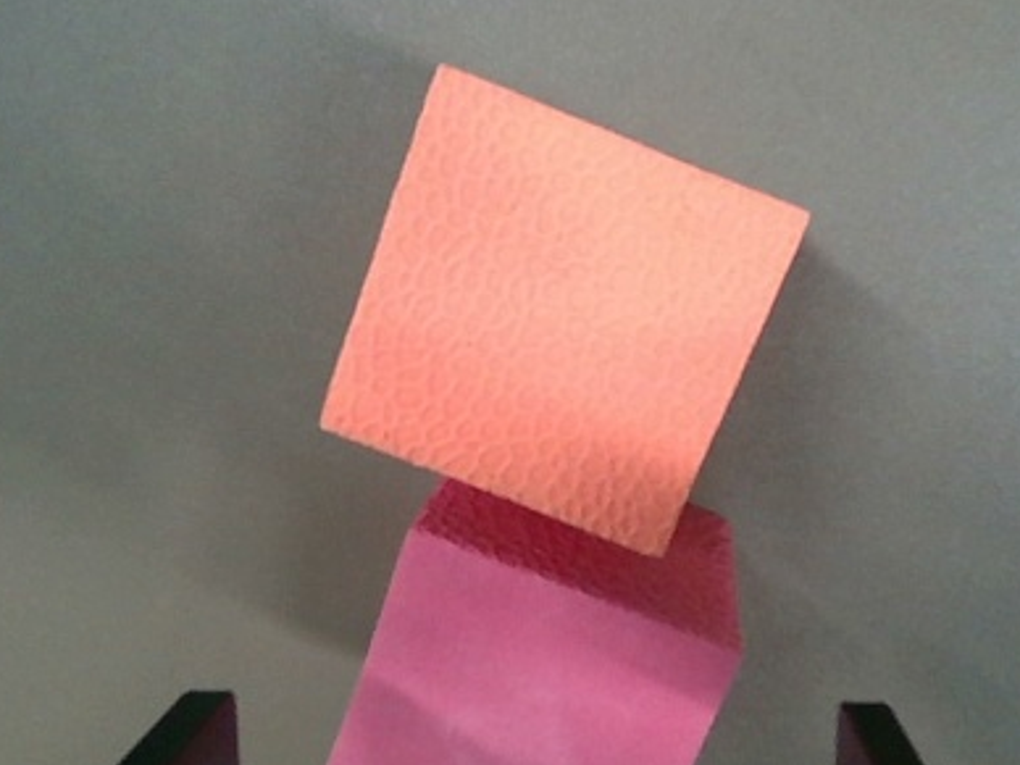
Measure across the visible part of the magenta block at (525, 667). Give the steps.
True span ≈ 5.8 cm
Edges: (383, 613), (702, 735)
Span in pixels = sqrt((702 - 383)^2 + (735 - 613)^2) = 342 px
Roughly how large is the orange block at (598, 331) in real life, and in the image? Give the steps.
True span ≈ 5.9 cm
Edges: (379, 244), (736, 386)
Span in pixels = sqrt((736 - 379)^2 + (386 - 244)^2) = 384 px
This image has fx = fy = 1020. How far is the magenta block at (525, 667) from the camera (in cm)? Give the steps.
Depth = focal length * true span / span in pixels = 1020 * 5.8 / 342 = 17.3 cm
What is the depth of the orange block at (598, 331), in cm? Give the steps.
Depth = focal length * true span / span in pixels = 1020 * 5.9 / 384 = 15.7 cm
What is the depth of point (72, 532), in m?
0.237
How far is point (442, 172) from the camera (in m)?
0.153
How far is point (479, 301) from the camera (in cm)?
15.7
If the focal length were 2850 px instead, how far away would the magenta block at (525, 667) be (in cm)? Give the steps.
Depth = focal length * true span / span in pixels = 2850 * 5.8 / 342 = 48.3 cm
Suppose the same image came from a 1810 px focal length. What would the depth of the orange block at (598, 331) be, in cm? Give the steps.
Depth = focal length * true span / span in pixels = 1810 * 5.9 / 384 = 27.8 cm
